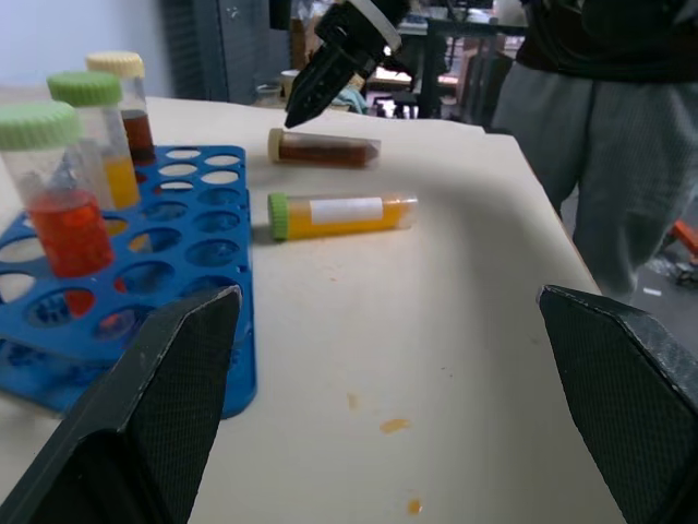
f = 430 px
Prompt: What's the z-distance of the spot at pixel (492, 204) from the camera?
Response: 40.2 cm

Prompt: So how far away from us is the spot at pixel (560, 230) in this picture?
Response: 36.6 cm

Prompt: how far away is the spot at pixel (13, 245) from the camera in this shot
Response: 24.2 cm

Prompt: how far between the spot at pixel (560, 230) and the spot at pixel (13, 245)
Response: 39.2 cm

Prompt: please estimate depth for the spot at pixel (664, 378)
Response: 6.2 cm

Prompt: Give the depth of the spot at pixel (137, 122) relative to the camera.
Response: 31.4 cm

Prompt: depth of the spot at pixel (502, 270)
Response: 30.8 cm

